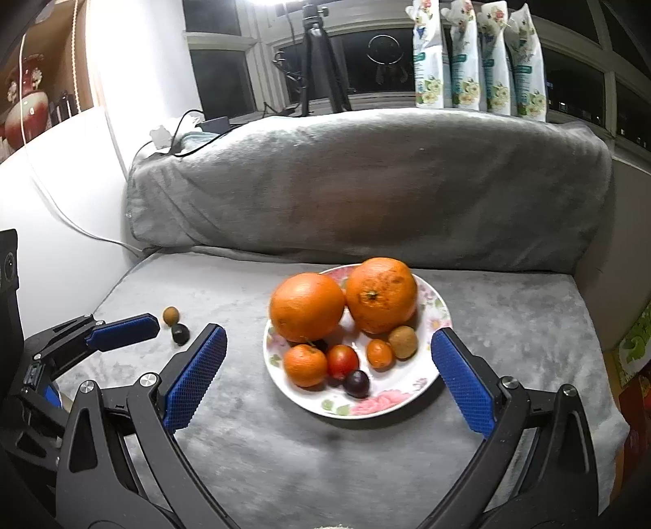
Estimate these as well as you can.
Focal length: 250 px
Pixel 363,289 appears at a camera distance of 0.22 m.
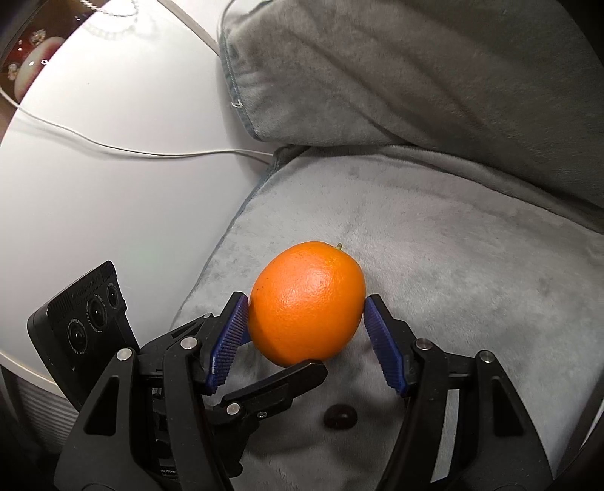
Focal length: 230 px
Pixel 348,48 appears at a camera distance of 0.13 m.
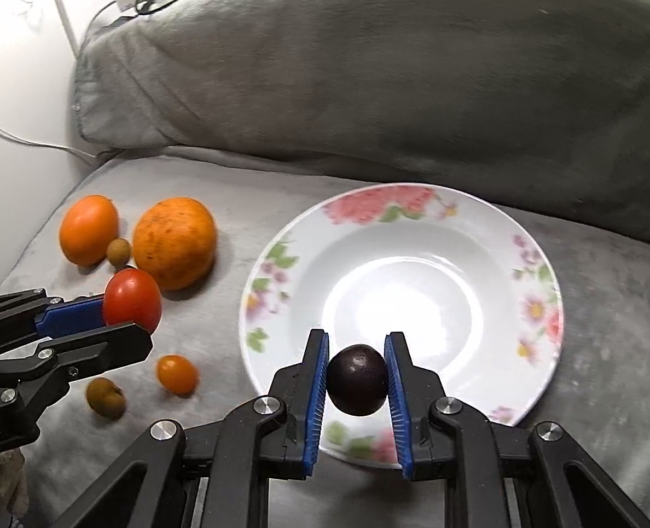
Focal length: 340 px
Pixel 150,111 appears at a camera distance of 0.36 m.
